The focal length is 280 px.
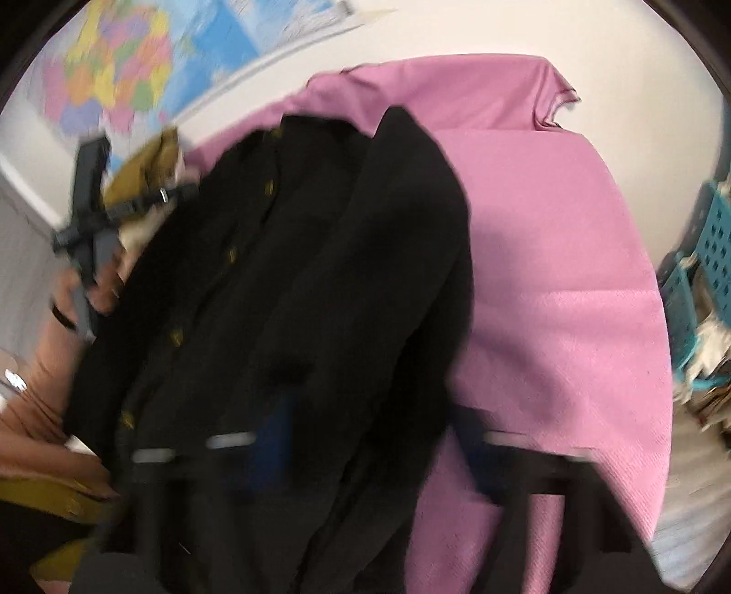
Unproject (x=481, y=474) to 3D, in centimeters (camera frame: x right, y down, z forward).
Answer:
(3.3, 4.7, 6.7)

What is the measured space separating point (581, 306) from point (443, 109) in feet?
1.028

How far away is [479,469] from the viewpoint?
2.70 inches

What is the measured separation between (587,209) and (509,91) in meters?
0.220

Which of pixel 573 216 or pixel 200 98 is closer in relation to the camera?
pixel 573 216

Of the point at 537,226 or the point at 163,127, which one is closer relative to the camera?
the point at 537,226

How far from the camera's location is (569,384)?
0.104 metres

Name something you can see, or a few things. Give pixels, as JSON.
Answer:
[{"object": "pink cover", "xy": [548, 274]}]

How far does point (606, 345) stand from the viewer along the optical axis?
0.103 m

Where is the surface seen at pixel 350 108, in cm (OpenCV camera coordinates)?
(-2.5, -28.7, 32.5)

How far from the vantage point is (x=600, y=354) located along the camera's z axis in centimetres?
10.3

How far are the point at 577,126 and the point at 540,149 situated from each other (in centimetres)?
18.5

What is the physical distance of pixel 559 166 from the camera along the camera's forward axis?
17.5 centimetres

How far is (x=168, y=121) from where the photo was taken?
368 millimetres

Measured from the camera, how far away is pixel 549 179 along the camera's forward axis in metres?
0.174

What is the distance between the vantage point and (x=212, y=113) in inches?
14.26

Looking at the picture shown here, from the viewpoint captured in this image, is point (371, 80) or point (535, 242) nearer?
point (535, 242)

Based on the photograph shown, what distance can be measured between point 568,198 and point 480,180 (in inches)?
2.92
